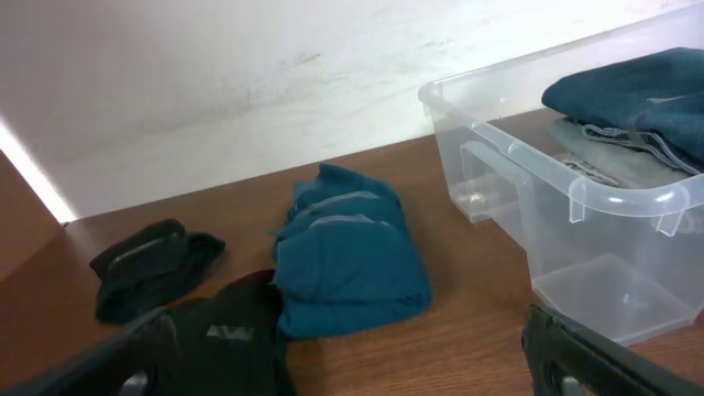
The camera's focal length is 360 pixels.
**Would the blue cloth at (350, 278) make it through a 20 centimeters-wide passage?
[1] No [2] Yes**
2

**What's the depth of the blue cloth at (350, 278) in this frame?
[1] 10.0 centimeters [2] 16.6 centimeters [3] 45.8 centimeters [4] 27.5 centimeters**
4

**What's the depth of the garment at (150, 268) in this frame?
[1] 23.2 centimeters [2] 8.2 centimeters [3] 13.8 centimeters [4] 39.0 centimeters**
4

